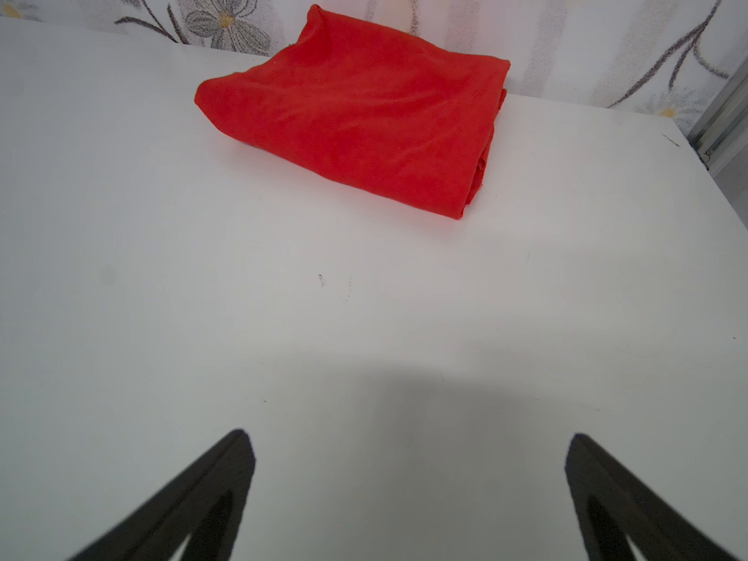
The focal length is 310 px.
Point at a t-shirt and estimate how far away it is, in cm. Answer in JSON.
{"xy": [363, 112], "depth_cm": 27.3}
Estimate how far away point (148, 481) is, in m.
0.143
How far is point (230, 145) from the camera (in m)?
0.291
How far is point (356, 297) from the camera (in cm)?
20.5
